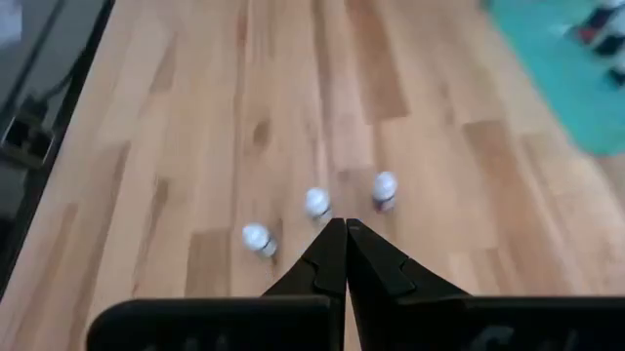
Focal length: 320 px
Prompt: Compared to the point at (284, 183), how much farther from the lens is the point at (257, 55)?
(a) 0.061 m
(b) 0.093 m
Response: (b) 0.093 m

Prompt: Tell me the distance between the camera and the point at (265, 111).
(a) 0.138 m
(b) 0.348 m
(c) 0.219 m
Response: (b) 0.348 m

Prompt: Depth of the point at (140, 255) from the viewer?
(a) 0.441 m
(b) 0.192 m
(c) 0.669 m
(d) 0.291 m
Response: (d) 0.291 m

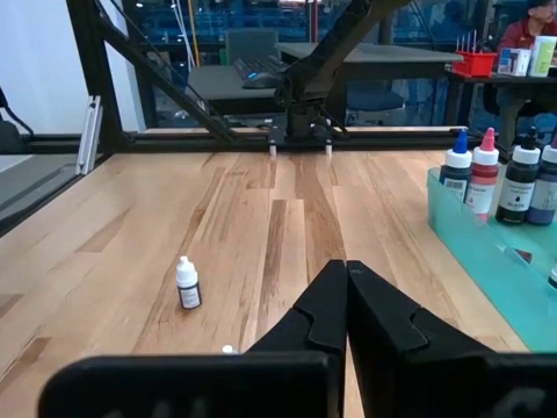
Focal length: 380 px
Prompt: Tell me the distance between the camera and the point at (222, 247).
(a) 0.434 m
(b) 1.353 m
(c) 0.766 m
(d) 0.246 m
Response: (a) 0.434 m

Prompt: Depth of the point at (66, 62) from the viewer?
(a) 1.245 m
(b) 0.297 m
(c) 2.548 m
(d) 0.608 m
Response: (c) 2.548 m

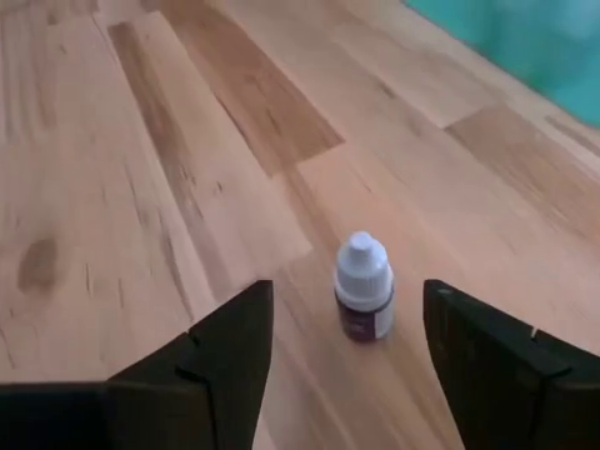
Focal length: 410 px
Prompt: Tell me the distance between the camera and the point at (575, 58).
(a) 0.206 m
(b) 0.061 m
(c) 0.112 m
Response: (a) 0.206 m

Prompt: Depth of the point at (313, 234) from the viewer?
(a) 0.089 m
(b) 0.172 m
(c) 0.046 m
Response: (b) 0.172 m

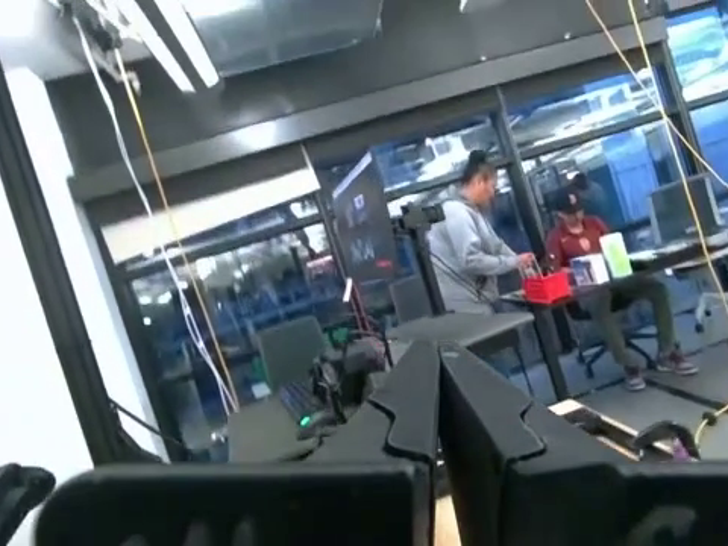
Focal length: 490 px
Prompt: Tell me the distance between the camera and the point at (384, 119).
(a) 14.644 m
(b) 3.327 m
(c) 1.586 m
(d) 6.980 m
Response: (b) 3.327 m

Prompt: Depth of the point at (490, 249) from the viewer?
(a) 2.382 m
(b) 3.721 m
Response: (a) 2.382 m

